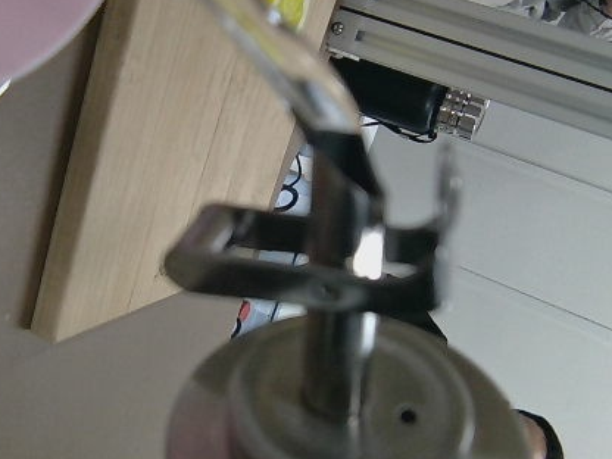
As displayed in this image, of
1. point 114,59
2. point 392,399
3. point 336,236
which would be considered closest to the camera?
point 336,236

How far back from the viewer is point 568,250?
7.612 ft

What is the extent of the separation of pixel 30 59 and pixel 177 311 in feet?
1.35

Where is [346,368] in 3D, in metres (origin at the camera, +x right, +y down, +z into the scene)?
(0.009, 0.033, 0.161)

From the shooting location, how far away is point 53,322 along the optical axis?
0.34 meters

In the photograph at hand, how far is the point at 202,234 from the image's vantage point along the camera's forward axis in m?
0.18

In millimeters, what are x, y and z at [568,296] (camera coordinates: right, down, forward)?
(876, 225, 2337)

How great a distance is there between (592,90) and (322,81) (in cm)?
39.9

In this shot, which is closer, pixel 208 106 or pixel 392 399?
pixel 392 399

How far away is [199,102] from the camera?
14.85 inches

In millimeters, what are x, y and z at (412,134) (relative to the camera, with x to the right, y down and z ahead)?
(117, -105, 760)

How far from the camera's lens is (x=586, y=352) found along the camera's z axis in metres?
2.34

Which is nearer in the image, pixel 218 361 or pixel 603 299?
pixel 218 361

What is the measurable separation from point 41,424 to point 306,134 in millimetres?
315

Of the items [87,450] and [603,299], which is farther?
[603,299]

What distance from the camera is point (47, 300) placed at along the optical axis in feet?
1.10

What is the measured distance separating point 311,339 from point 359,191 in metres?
0.04

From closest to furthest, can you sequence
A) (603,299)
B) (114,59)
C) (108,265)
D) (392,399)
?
1. (392,399)
2. (114,59)
3. (108,265)
4. (603,299)

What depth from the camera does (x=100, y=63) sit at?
30.4cm

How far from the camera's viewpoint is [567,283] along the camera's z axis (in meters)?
2.33

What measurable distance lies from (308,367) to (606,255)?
7.663 ft

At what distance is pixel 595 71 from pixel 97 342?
15.16 inches

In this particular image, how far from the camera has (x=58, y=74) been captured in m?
0.29
